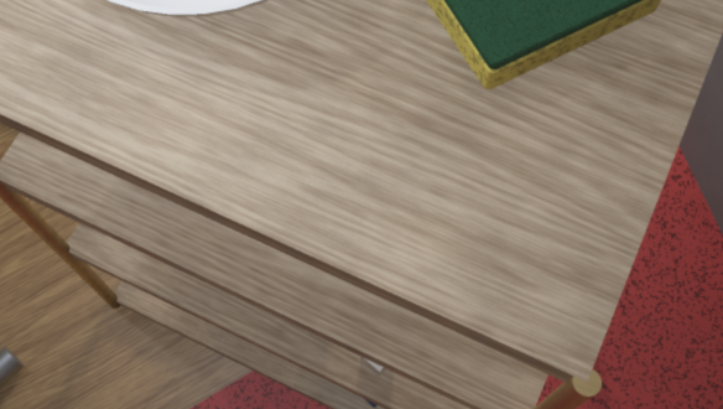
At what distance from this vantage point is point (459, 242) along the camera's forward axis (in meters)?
0.39

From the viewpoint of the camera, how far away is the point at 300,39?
43.3 cm

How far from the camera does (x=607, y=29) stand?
1.396 feet

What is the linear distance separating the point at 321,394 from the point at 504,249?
457 mm

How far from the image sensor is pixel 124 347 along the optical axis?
0.84 metres

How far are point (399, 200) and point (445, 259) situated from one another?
0.04 m

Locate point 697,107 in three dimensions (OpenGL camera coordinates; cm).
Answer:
(32.9, 9.5, -86.3)

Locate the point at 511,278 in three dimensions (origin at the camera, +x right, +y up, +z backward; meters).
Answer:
(0.067, -0.033, -0.386)

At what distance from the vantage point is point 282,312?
0.53 meters

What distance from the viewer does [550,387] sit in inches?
32.48

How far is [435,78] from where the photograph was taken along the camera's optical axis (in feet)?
1.39

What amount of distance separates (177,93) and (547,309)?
0.20 metres

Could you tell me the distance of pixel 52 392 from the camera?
82.3 cm

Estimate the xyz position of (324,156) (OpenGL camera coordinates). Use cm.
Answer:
(-1.7, 2.3, -40.9)

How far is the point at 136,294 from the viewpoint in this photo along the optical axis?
84.4 centimetres

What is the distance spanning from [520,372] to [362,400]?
31.3 centimetres
